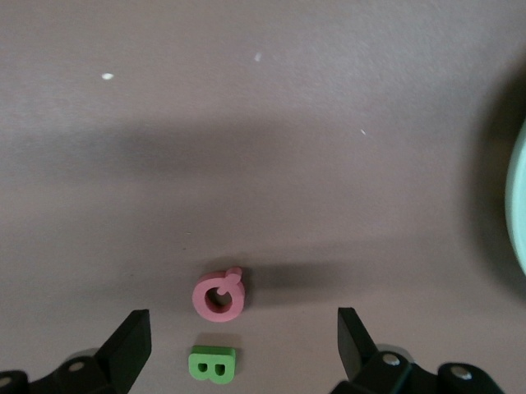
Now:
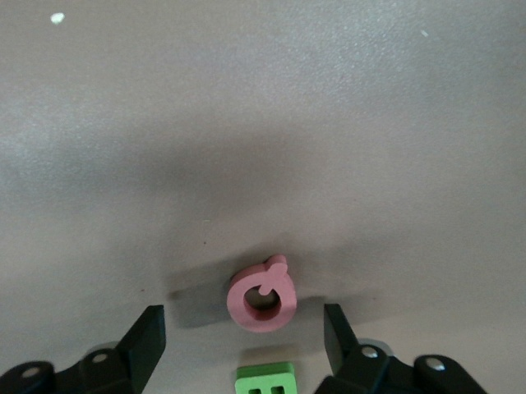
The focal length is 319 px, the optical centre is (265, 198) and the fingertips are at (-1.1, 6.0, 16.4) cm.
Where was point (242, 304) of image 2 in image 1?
[203, 299]
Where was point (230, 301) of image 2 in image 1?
[195, 295]
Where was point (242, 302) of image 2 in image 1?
[203, 297]
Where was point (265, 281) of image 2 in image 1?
[223, 285]
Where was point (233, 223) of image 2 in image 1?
[207, 238]
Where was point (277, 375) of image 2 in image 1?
[221, 356]
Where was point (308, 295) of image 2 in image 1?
[254, 300]
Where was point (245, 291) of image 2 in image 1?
[207, 290]
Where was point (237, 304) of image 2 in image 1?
[200, 299]
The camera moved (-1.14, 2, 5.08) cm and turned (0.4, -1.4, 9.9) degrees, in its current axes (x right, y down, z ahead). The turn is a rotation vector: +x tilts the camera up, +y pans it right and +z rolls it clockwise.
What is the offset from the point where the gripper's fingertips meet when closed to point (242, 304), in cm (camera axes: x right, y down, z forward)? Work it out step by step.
Same point in image 1: (203, 299)
Lens distortion: small
With the camera's turn undone = (203, 299) rotated by (-0.4, 1.4, -9.9) degrees = (229, 310)
Shift in x = 229 - 242 = -13 px
Pixels from centre = 229 - 265 = -36 px
Depth = (focal length · move right - pixels from centre · move ahead) / shift = (319 · (-1.14) - (-36) · 5.08) / (-13) = (-363.66 - (-182.88)) / (-13) = -180.78 / (-13) = 13.9 cm
Right of the camera = (x - centre x) · depth / focal length = (242 - 265) · 13.9 / 319 = -1.0 cm
Down from the camera = (y - centre y) · depth / focal length = (304 - 198) · 13.9 / 319 = 4.6 cm
From the fingertips = (right, down, depth) - fingertips = (-1.0, 4.6, 13.9) - (-1.1, 6.0, 16.4) = (0.1, -1.4, -2.5) cm
If I closed now, would that point be between the fingertips? maybe
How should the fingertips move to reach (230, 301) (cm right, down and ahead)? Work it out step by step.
Same point in image 1: (195, 295)
Lens distortion: small
With the camera's turn undone = (195, 295) rotated by (-0.4, 1.4, -9.9) degrees = (221, 307)
Shift in x = 221 - 230 = -9 px, too small to triangulate
Depth ≈ 14.8 cm
Right of the camera = (x - centre x) · depth / focal length = (230 - 265) · 14.8 / 319 = -1.6 cm
Down from the camera = (y - centre y) · depth / focal length = (301 - 198) · 14.8 / 319 = 4.8 cm
From the fingertips = (right, down, depth) - fingertips = (-1.6, 4.8, 14.8) - (-1.1, 6.0, 16.4) = (-0.5, -1.2, -1.6) cm
If I closed now, would that point be between the fingertips? maybe
